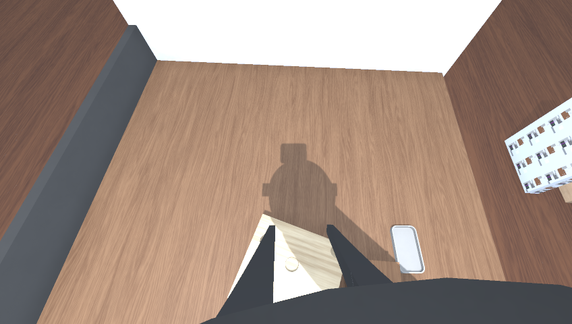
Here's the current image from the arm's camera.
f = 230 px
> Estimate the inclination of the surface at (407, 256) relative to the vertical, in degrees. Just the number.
90
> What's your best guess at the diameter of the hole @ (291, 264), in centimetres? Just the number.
2.3
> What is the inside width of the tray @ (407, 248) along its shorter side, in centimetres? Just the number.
4.2
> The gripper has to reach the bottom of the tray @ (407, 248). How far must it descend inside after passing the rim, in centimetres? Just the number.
0.8
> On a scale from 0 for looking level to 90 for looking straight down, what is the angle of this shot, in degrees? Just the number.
63
